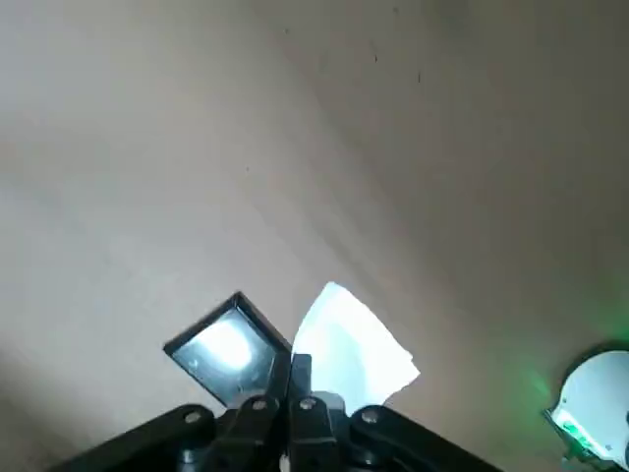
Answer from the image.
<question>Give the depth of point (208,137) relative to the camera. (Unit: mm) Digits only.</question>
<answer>434</answer>
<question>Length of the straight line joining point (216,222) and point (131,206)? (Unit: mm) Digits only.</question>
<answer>101</answer>
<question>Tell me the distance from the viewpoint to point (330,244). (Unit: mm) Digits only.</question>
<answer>492</answer>
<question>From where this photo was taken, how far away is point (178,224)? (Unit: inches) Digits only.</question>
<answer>18.3</answer>
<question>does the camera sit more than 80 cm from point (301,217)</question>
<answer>Nope</answer>
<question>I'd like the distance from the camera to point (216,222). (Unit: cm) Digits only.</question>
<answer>46.8</answer>
